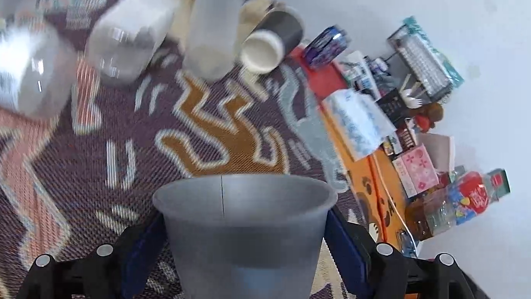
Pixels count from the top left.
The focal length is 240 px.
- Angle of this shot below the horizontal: 39 degrees
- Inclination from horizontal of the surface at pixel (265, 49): 87 degrees
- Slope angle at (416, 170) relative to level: 85 degrees
